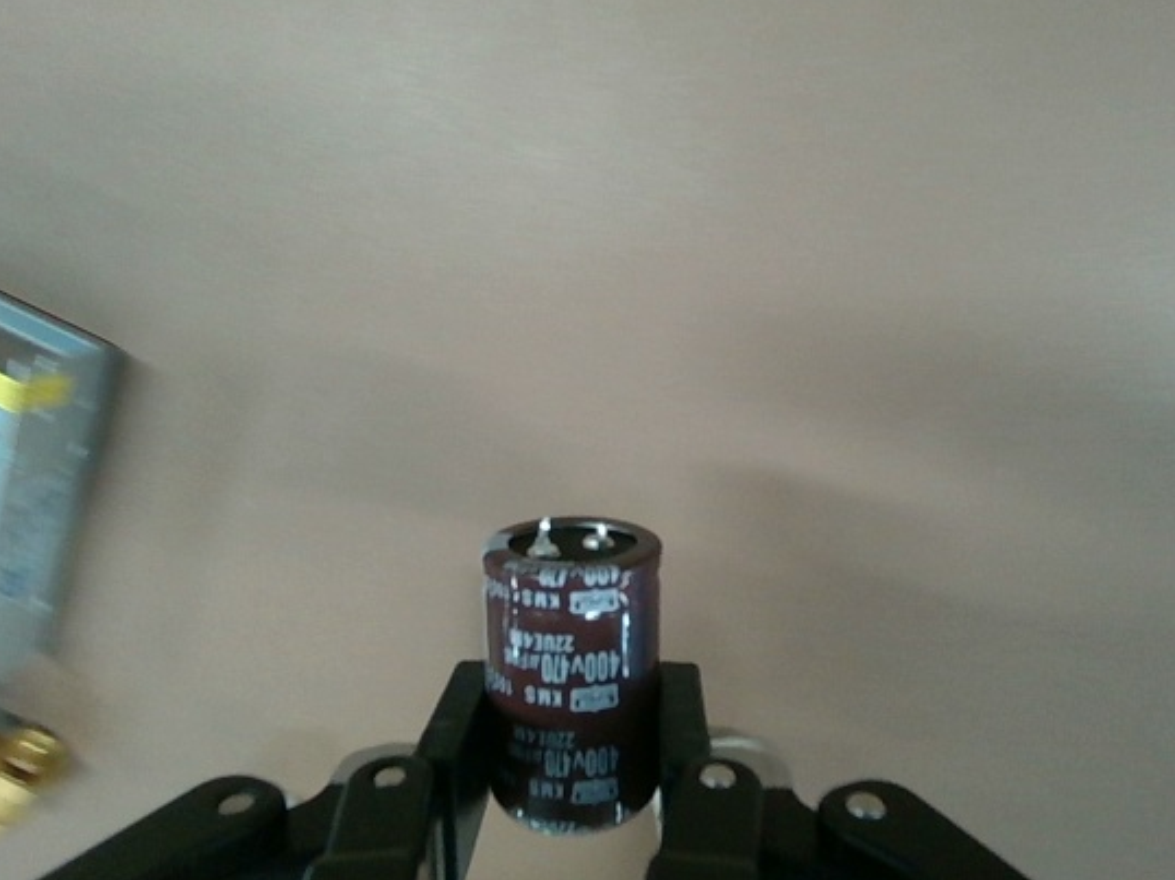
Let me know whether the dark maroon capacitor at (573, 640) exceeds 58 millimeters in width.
nope
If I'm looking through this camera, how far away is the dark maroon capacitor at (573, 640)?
14.0 centimeters
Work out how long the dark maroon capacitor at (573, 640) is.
5.5 centimeters
